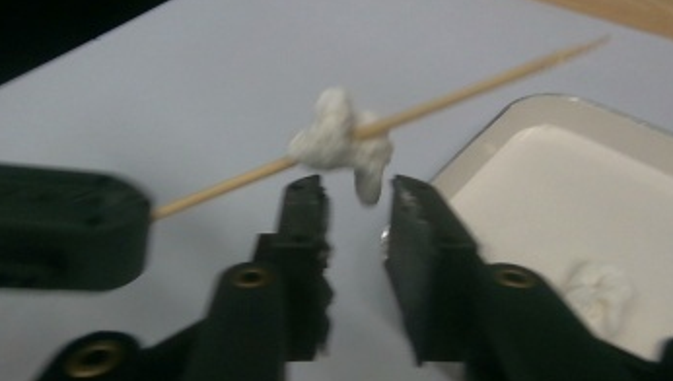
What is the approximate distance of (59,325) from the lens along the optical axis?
196mm

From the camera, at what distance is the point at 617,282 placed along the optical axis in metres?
0.185

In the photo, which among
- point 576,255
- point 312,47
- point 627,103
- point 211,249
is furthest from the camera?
point 312,47

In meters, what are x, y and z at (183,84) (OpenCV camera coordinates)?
(-0.113, -0.079, 0.307)

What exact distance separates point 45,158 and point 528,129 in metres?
0.303

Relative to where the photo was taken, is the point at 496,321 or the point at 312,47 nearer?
the point at 496,321

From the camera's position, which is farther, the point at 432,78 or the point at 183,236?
the point at 432,78

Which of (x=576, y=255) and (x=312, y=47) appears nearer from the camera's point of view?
(x=576, y=255)

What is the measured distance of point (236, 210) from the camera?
0.230 meters

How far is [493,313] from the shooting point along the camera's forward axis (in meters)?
0.064

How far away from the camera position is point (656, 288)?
183mm

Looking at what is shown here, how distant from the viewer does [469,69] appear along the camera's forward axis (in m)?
0.287

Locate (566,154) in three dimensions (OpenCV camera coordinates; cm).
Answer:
(12.2, -1.9, 23.1)

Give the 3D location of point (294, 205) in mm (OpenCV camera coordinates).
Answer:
(-9, 3, 91)

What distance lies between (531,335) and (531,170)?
187 millimetres

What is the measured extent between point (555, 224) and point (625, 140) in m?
0.063

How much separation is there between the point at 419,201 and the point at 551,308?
3.5 centimetres

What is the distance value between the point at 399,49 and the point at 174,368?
287 mm

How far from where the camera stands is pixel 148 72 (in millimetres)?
321

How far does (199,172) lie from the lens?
9.88 inches

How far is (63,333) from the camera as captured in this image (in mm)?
194

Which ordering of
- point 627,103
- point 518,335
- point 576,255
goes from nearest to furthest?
point 518,335
point 576,255
point 627,103

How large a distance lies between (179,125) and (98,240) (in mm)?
210
